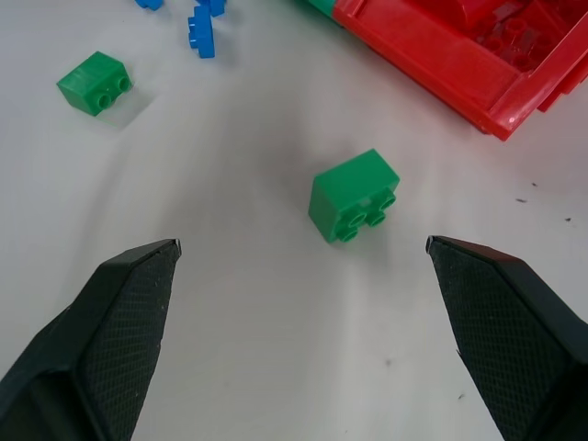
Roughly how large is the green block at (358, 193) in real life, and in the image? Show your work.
Real span ≈ 4.2 cm
Edge pixels: (313, 219), (395, 173)
Span in the image = sqrt((395 - 313)^2 + (219 - 173)^2) = 94 px
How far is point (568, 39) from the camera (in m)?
0.149
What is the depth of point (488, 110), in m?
0.175
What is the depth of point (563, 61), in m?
0.151
